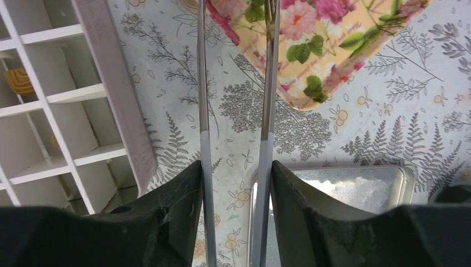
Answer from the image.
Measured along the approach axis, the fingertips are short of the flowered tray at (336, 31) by 0.132 m.
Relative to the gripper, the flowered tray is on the right.
